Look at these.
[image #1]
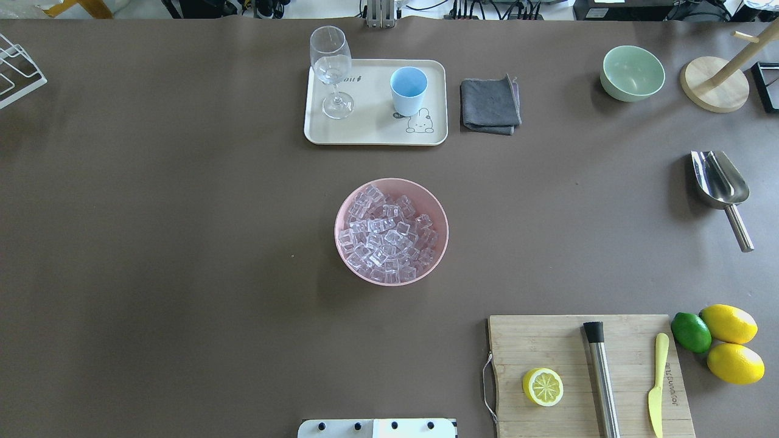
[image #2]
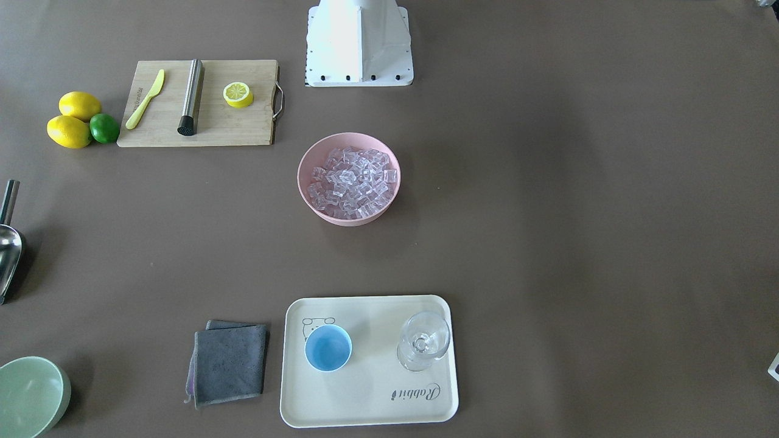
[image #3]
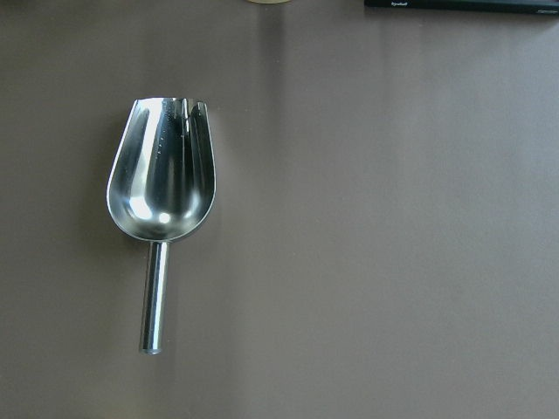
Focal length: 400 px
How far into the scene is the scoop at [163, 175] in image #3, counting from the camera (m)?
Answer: 0.380 m.
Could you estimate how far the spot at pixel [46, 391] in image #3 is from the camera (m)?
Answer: 0.389 m.
